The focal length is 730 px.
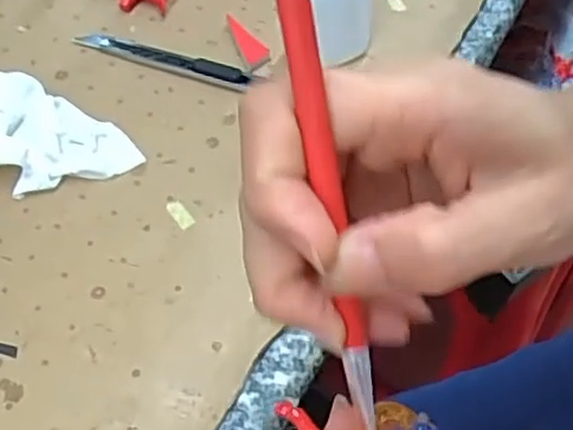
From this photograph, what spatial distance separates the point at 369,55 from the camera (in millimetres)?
419

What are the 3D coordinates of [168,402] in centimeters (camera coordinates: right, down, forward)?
(-5.1, 8.1, 31.2)

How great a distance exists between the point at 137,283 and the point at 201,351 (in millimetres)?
48

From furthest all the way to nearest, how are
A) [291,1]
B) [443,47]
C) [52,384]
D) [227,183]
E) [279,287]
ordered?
1. [443,47]
2. [227,183]
3. [52,384]
4. [279,287]
5. [291,1]

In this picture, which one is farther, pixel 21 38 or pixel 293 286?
pixel 21 38

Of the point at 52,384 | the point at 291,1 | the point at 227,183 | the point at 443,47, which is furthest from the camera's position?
the point at 443,47

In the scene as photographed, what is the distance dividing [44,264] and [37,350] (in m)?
0.045

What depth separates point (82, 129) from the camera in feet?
1.270

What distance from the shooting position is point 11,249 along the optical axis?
35.8cm

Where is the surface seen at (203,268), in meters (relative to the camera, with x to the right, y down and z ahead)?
(-0.040, 0.026, 0.348)

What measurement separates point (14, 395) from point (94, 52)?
8.05 inches

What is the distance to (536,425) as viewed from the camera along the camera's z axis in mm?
381

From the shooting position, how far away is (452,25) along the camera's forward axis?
0.433 metres

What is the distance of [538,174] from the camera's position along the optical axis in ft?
0.601

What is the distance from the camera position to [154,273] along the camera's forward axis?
0.347 metres

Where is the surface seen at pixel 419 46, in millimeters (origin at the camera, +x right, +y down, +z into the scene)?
(76, -95, 424)

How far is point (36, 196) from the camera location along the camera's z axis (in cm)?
37.1

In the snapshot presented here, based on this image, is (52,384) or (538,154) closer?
(538,154)

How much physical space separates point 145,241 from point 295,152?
20.3cm

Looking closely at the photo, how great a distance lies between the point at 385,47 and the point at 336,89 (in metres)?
0.262

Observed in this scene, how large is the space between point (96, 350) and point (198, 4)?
22.1 cm

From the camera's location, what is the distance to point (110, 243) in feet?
1.168

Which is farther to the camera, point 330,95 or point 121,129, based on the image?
point 121,129
